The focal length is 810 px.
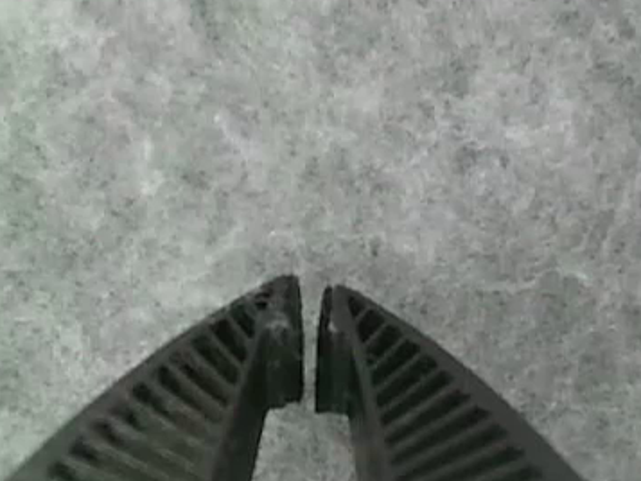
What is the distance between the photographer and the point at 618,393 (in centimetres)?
13.6

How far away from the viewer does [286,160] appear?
13.6 cm

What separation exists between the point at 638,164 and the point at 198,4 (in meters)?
0.080

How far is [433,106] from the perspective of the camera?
0.136 metres

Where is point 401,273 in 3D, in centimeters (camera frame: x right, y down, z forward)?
(1.4, 0.6, 13.7)

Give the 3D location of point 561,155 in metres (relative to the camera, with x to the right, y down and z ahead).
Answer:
(0.041, -0.015, 0.136)

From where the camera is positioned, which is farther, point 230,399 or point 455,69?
point 455,69

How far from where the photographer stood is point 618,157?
0.136 meters

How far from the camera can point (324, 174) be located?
0.136 m

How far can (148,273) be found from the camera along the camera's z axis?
0.448ft

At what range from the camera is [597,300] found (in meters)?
0.136

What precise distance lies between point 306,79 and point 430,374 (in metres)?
0.057

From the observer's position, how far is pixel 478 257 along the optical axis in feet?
0.448

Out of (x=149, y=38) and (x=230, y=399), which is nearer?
(x=230, y=399)

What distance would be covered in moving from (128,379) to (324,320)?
3.2 centimetres

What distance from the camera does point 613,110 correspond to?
0.136m

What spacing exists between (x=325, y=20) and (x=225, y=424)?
0.233 feet

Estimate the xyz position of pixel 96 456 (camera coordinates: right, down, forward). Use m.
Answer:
(-0.025, 0.024, 0.095)

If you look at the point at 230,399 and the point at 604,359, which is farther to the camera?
the point at 604,359

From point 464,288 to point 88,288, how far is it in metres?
0.062

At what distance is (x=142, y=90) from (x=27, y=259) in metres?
0.033
